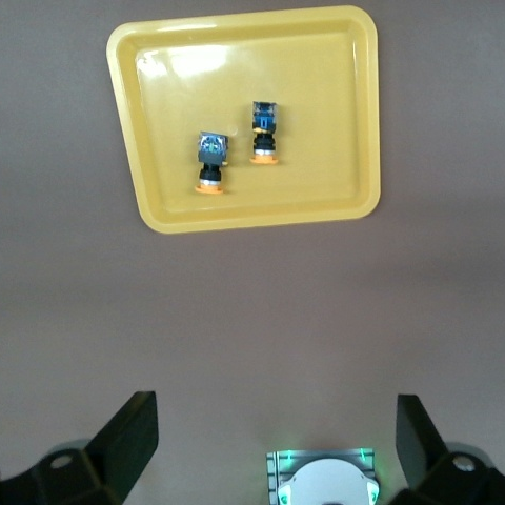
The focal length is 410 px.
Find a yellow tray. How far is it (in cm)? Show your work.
Pixel: (186, 76)
Opposite edges: (123, 130), (377, 109)
Size in pixels = √((377 − 123)² + (130 − 109)²) = 255 px
Real size ≈ 33.4 cm
Depth = focal length × real size / size in pixels = 410 × 33.4 / 255 = 53.7 cm
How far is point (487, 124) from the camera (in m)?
0.560
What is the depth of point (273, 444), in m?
0.724
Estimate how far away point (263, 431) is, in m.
0.715
